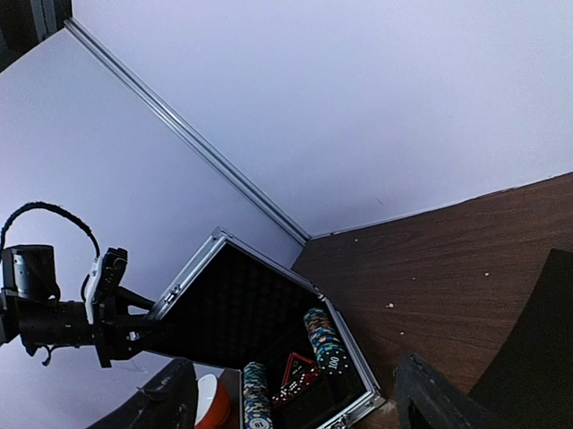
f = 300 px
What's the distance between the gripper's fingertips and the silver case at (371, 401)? The gap is 23.9 cm.
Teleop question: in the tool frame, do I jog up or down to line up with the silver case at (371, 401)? Shift down.
